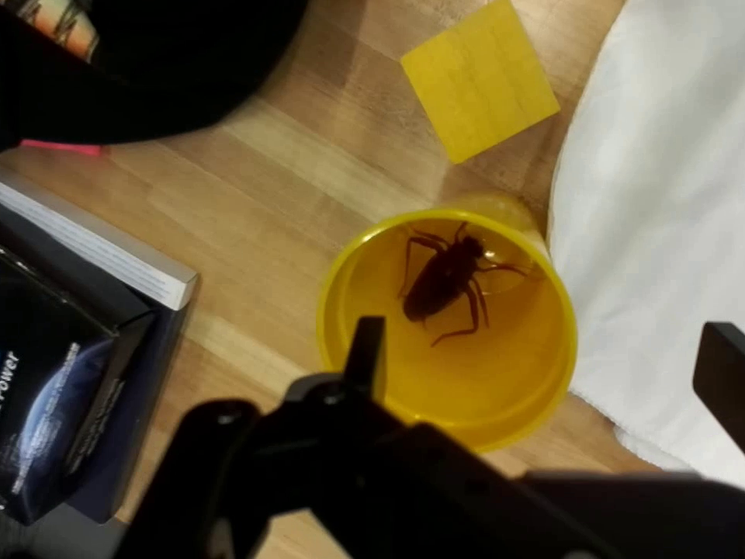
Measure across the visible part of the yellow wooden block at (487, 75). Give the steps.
Actual size ~ 5.0 cm
Edge pixels: (425, 109), (535, 51)
Size in the image = sqrt((535 - 425)**2 + (109 - 51)**2) = 124 px
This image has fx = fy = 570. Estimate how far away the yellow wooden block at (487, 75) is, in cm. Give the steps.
Distance = focal length * actual size / size in the image = 570 * 5.0 / 124 = 23.0 cm
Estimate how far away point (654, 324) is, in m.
0.290
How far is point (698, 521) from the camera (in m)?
0.087
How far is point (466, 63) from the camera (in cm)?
23.0
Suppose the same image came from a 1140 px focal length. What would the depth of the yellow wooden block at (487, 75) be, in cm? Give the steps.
Distance = focal length * actual size / size in the image = 1140 * 5.0 / 124 = 46.0 cm
